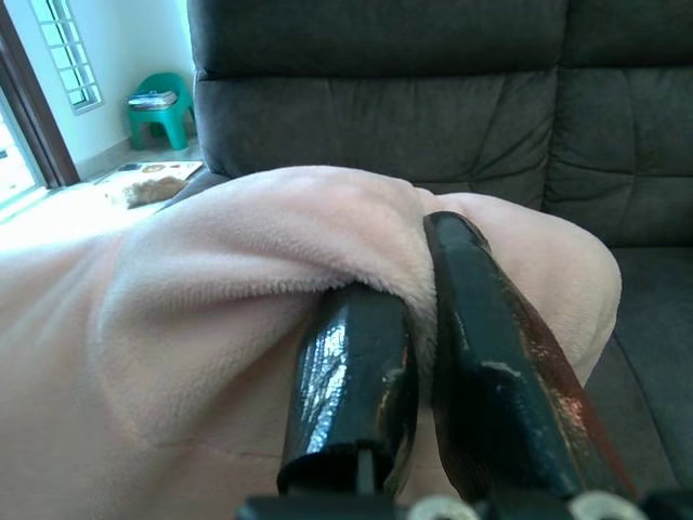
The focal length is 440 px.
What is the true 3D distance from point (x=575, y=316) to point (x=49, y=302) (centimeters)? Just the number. 11.7
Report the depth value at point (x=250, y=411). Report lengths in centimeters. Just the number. 7.8
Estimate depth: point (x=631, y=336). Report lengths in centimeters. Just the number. 61.6
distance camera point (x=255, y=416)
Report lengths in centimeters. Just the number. 7.8
